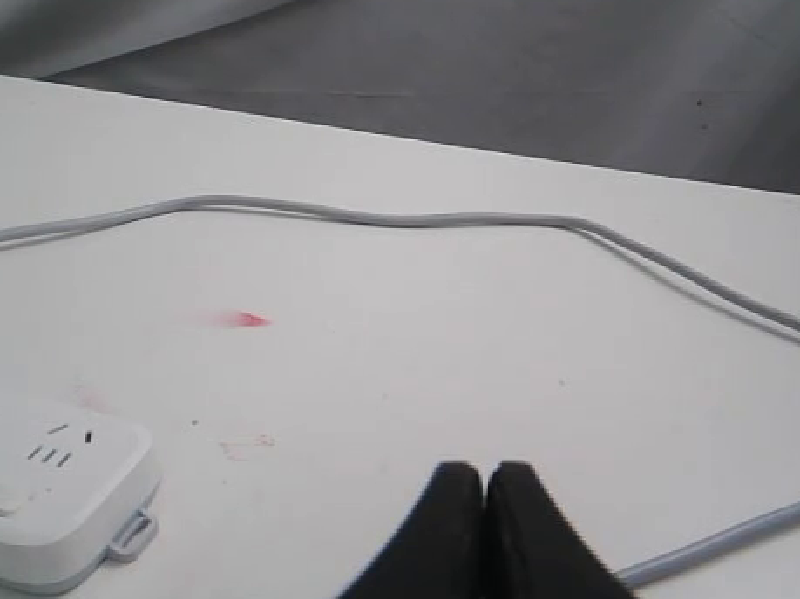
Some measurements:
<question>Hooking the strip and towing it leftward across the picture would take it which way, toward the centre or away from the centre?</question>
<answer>away from the centre</answer>
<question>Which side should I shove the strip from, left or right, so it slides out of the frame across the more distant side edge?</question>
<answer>left</answer>
